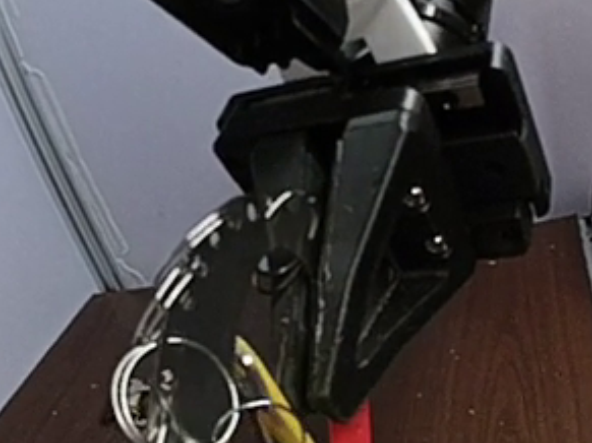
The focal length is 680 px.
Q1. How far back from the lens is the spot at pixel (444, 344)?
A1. around 65.7 cm

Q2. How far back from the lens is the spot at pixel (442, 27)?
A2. around 23.0 cm

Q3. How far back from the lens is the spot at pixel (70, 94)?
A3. around 93.2 cm

